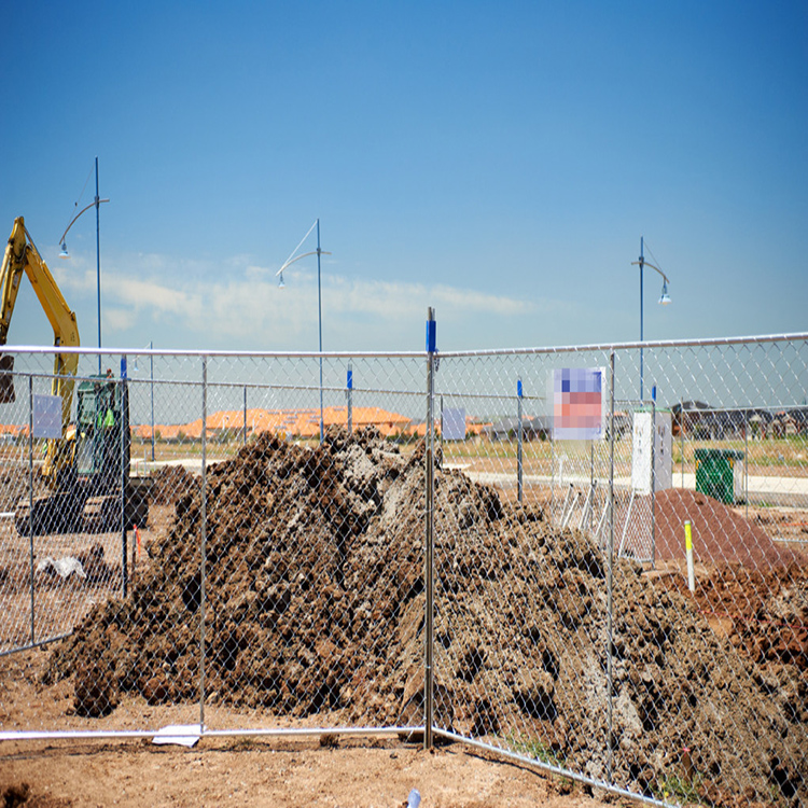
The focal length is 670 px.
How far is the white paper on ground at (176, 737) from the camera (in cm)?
509.0
